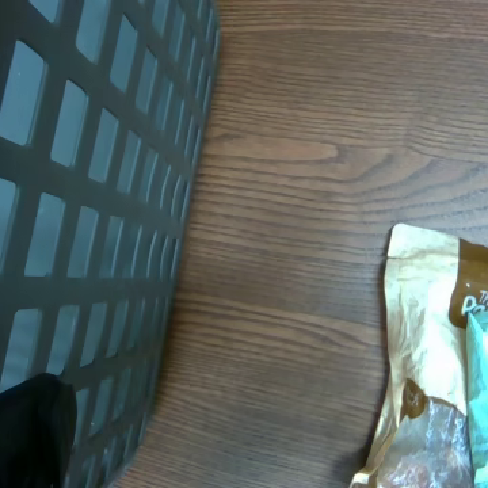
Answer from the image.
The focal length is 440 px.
- How far is the grey basket seen at 27,103 from the end of the gripper fingers?
A: 7.5 in
B: 4.0 in
- B
